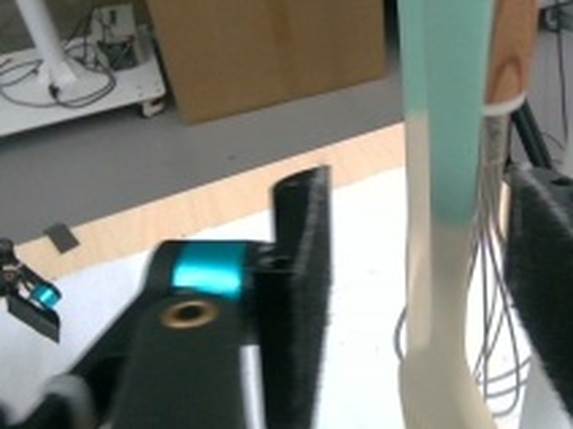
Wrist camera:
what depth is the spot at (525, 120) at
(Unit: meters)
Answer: 1.372 meters
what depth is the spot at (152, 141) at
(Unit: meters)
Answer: 1.926 meters
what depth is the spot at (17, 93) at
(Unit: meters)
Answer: 2.147 meters
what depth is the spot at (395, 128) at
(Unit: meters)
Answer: 0.712 meters
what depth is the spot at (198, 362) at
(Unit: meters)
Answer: 0.062 meters
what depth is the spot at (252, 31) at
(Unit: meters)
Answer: 1.854 meters
